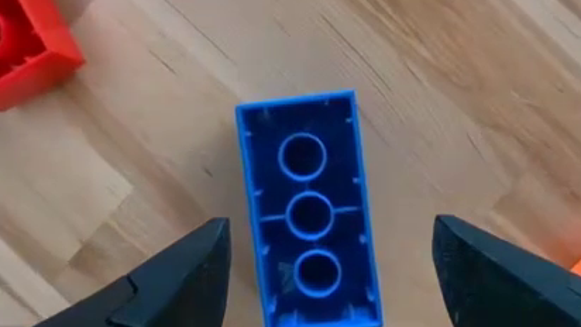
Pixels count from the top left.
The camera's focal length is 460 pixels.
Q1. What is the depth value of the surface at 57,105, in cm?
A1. It's about 14.8 centimetres away.

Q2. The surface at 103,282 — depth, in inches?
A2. I'd estimate 5.9 inches.

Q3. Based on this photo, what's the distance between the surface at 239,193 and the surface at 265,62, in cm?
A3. Approximately 4.2 centimetres.

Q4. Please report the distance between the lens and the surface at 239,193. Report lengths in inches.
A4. I'd estimate 5.8 inches.

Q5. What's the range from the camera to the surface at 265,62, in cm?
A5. 14.4 centimetres from the camera.

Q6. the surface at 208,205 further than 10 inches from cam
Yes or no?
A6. no

